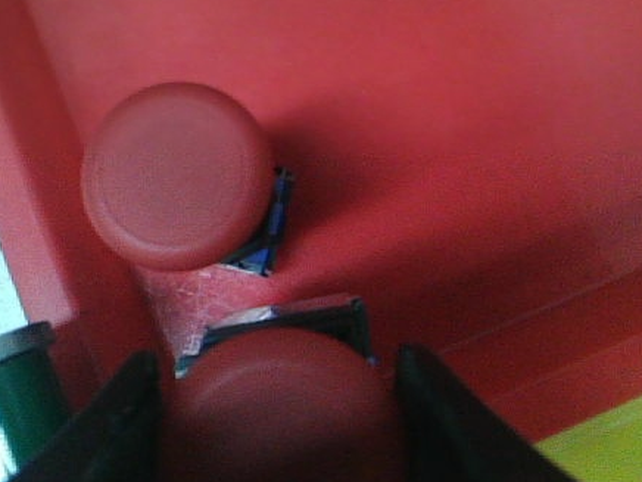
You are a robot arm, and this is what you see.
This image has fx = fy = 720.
Depth-wise, the spot at (x=582, y=14) or the red button near (x=280, y=476): which comes first?
A. the red button near (x=280, y=476)
B. the spot at (x=582, y=14)
=> A
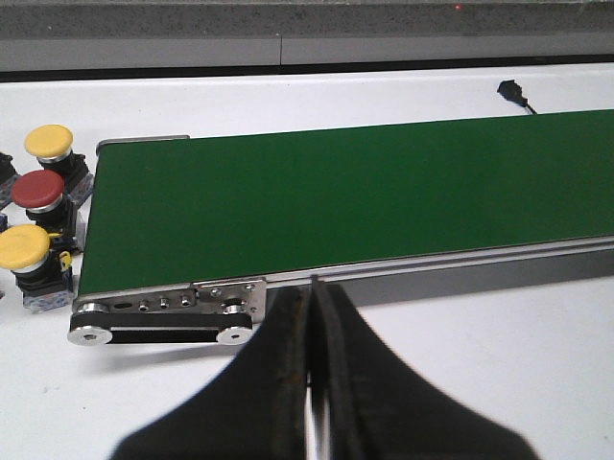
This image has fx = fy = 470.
Depth-wise, the green conveyor belt near (x=344, y=196) or the black plug near (x=513, y=93): which comes first?
A. the green conveyor belt
B. the black plug
=> A
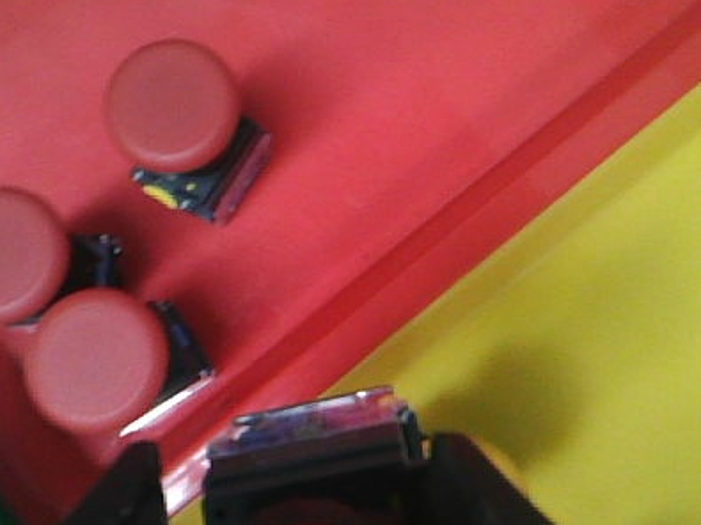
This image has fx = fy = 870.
Depth-wise, the spot at (x=112, y=91) or the yellow tray near (x=689, y=396): which comes first?
A. the yellow tray near (x=689, y=396)
B. the spot at (x=112, y=91)
=> B
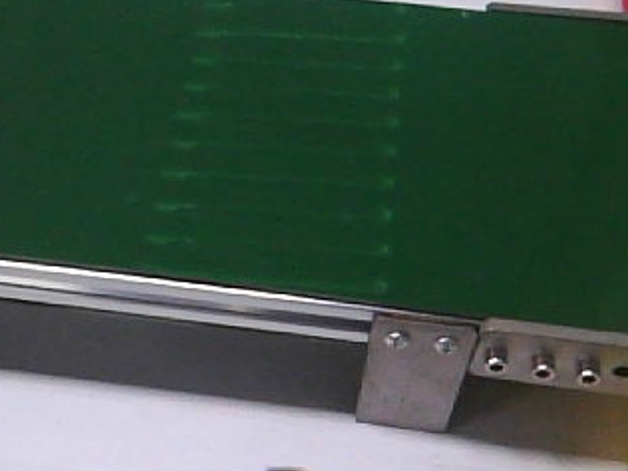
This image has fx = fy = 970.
Depth-wise, the spot at (x=253, y=261) or the spot at (x=517, y=390): which comes first?
A. the spot at (x=517, y=390)
B. the spot at (x=253, y=261)
=> B
